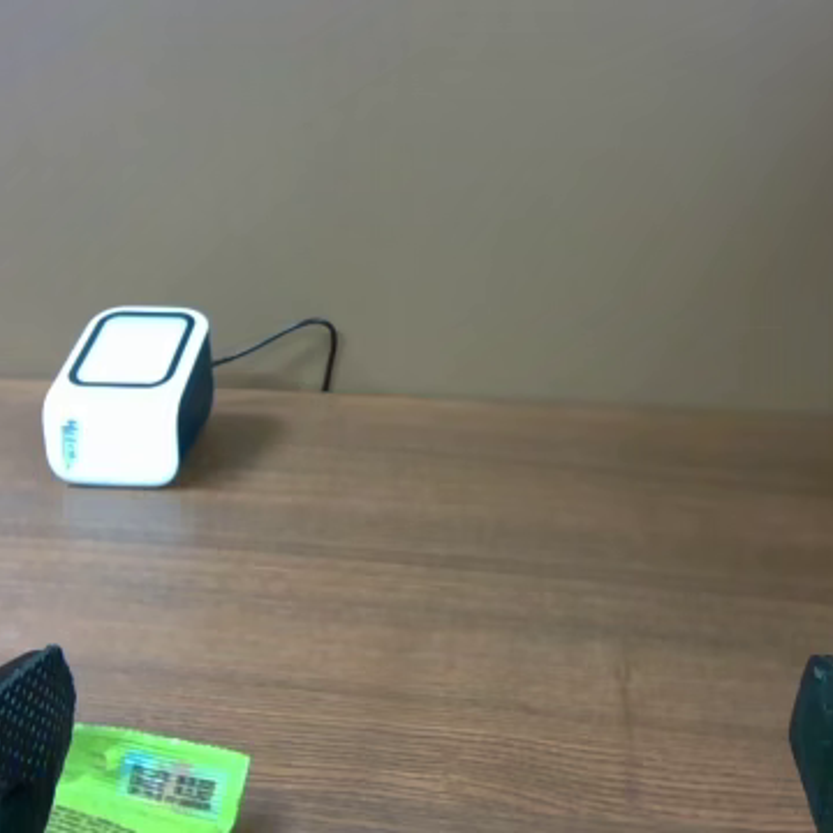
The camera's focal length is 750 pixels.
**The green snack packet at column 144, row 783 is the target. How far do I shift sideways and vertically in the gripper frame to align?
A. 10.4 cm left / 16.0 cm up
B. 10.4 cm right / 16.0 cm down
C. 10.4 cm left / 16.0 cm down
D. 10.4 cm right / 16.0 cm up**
C

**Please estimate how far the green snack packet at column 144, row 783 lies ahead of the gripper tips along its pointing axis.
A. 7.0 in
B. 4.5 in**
B

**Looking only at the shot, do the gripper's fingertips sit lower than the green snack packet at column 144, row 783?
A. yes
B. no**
B

